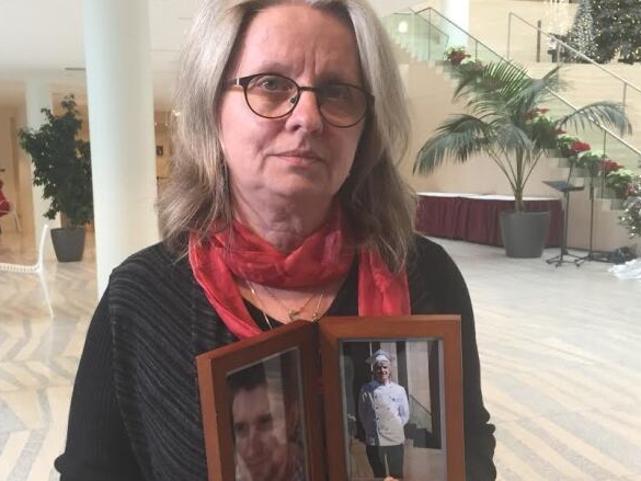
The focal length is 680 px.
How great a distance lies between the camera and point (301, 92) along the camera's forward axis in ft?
2.73

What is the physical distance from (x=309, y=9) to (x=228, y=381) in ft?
1.59

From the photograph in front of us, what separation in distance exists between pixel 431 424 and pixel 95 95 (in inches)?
168

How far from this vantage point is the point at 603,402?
389 centimetres

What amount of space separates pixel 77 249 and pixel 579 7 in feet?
43.2

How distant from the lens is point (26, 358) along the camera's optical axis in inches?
188

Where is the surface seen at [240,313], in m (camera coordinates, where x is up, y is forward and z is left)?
(-0.10, 0.91, 0.11)

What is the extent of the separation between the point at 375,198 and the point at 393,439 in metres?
0.40

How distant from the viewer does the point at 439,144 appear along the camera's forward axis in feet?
31.6

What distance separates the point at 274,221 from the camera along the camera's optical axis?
952 mm

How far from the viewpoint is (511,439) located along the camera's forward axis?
3.41 m

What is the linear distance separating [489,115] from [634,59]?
7.88 metres

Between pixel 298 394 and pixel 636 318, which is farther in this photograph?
pixel 636 318

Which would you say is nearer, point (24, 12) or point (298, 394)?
point (298, 394)

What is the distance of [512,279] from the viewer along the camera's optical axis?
26.4 feet

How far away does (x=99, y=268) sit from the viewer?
4.82 m

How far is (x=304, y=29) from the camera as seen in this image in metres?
0.85

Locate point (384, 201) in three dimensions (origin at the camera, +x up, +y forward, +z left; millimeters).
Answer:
(62, 1067, -100)

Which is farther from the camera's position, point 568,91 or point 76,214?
point 568,91

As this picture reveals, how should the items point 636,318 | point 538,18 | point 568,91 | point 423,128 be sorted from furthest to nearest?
point 538,18 > point 423,128 > point 568,91 > point 636,318

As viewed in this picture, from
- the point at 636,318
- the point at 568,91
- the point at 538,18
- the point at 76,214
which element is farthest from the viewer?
the point at 538,18

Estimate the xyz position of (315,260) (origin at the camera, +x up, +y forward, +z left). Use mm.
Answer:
(-28, 954, 8)

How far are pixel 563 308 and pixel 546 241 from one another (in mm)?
4519
